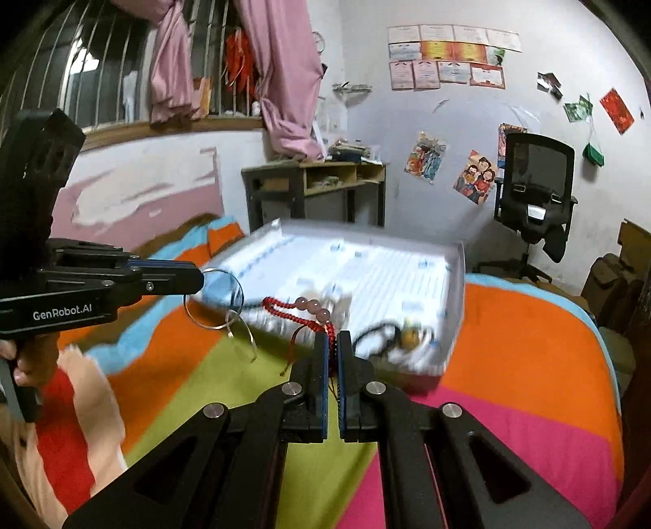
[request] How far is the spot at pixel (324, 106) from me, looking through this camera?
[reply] 1661 millimetres.
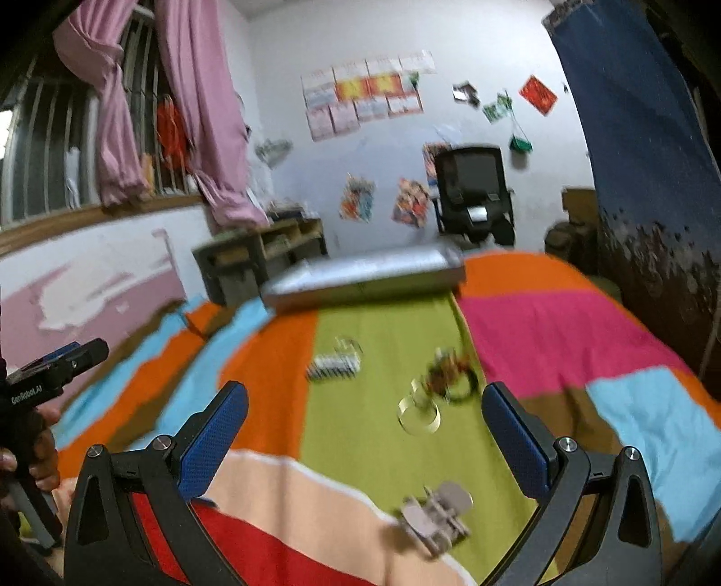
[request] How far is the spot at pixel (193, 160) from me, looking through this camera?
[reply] 1213 millimetres.
